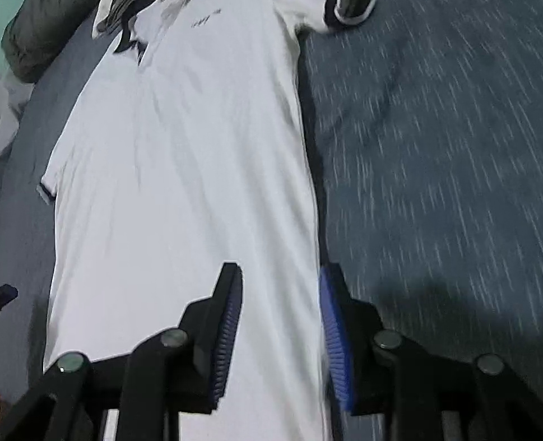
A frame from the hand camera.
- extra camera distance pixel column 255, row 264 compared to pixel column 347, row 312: 0.129 metres.
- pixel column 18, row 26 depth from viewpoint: 0.871 metres.
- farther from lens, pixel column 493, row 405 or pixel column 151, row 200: Pixel column 151, row 200.
